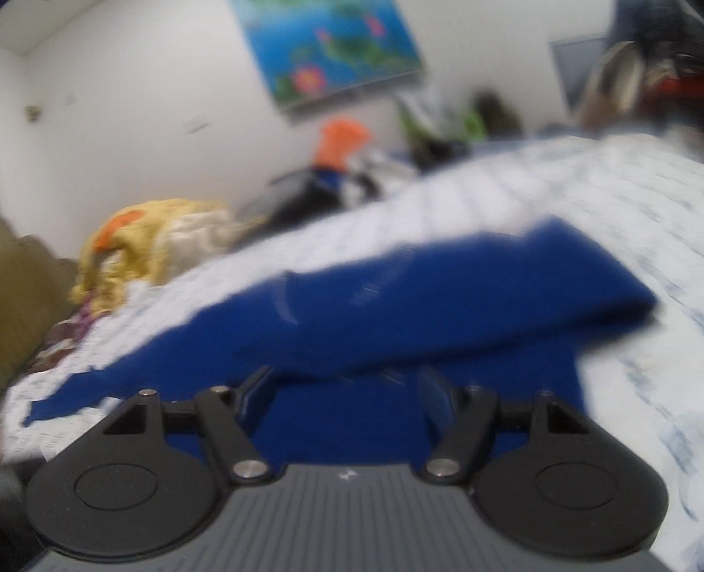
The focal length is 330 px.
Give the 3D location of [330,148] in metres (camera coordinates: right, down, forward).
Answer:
(-0.091, -0.688, 1.440)

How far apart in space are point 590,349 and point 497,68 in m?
2.614

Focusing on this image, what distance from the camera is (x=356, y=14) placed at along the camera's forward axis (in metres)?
1.780

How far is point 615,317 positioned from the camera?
164 mm

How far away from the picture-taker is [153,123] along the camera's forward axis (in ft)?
5.934

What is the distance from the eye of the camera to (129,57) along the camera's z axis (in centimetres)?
154.9

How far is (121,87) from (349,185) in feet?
7.396

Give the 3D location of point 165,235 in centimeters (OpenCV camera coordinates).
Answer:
(-53.9, -17.3, 84.8)

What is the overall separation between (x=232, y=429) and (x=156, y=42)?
2785 mm

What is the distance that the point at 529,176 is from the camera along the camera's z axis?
463mm

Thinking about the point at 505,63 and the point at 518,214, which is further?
the point at 505,63

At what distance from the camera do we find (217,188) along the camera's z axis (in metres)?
2.106

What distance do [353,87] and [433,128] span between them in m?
0.646

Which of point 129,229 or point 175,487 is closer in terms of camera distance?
point 175,487

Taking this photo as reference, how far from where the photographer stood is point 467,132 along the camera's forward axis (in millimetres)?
2101

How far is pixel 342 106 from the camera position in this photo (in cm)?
206.5

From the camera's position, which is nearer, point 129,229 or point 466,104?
point 129,229
